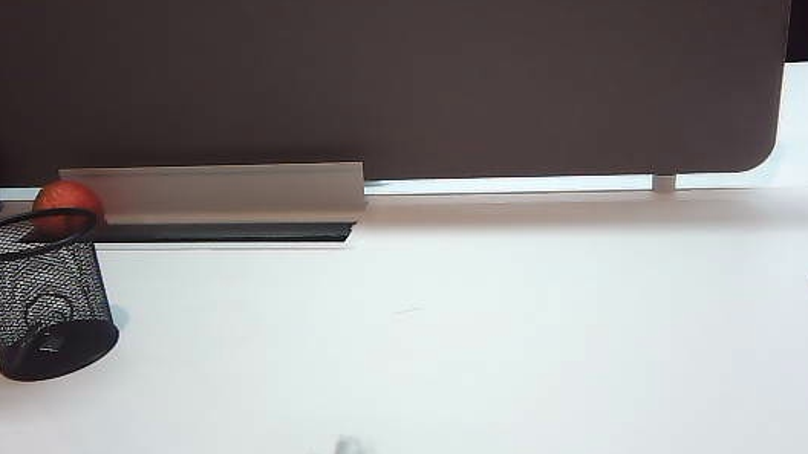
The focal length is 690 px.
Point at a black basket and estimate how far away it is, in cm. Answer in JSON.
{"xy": [32, 260], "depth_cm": 46.9}
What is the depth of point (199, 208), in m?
0.802
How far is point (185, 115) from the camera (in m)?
0.799
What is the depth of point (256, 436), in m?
0.412
